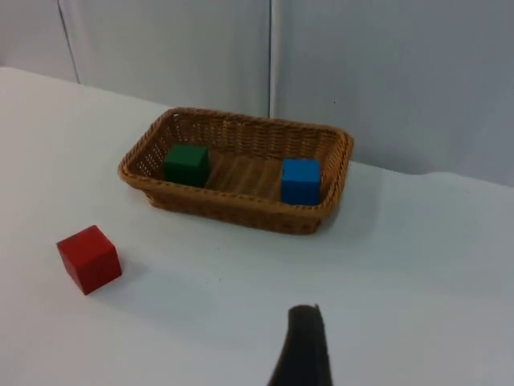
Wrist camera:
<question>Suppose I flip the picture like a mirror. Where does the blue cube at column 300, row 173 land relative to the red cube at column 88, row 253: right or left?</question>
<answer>left</answer>
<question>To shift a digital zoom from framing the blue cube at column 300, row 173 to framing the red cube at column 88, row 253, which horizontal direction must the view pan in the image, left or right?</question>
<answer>left</answer>
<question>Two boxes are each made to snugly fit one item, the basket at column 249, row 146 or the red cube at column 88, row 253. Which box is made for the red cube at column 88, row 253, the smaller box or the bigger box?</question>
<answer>the smaller box</answer>
